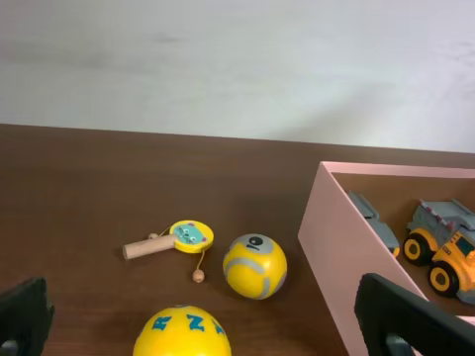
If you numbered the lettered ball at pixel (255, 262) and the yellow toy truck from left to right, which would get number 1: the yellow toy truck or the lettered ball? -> the lettered ball
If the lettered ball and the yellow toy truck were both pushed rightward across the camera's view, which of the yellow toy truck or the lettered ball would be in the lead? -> the yellow toy truck
